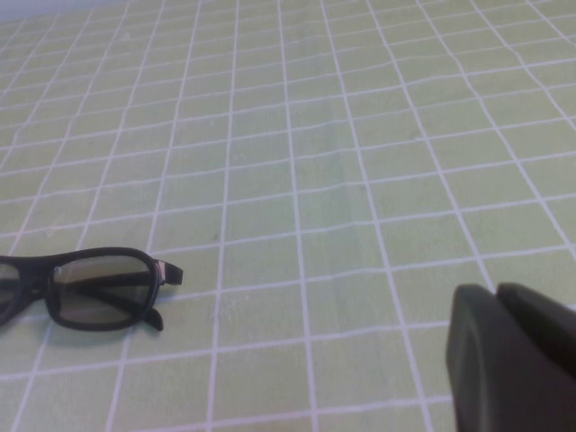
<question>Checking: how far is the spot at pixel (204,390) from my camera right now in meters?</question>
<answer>0.285 metres</answer>
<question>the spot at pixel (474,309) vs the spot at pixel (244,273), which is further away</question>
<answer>The spot at pixel (244,273)</answer>
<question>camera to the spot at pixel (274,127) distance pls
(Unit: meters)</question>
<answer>0.476 metres</answer>
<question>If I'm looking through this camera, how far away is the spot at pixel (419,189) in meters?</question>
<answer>0.380 metres</answer>
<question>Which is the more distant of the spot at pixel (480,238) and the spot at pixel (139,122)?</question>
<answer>The spot at pixel (139,122)</answer>
